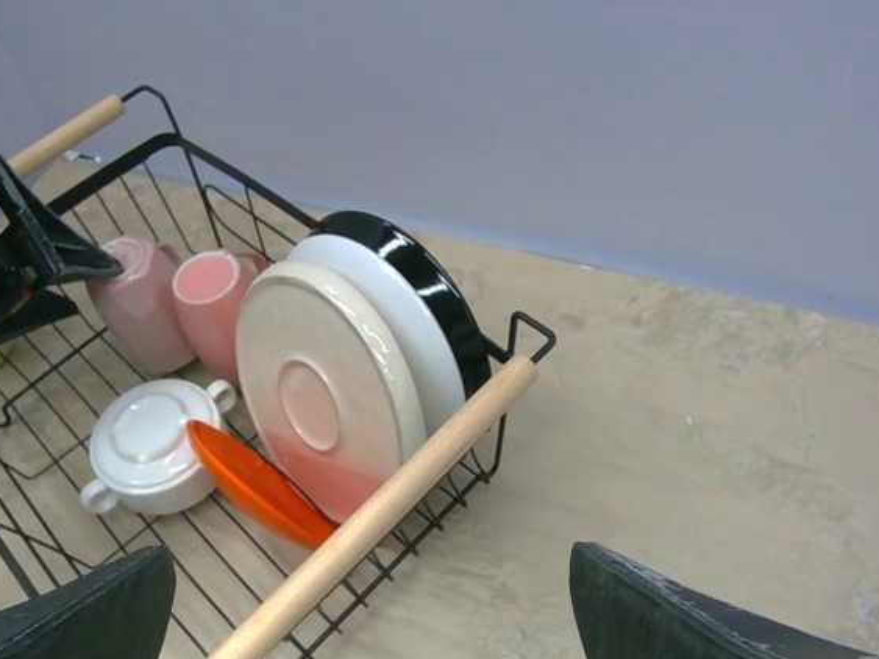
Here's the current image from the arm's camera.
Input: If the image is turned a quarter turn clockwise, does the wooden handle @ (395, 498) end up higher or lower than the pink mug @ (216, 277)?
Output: lower
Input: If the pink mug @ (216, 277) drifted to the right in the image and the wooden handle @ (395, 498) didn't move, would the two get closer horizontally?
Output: yes
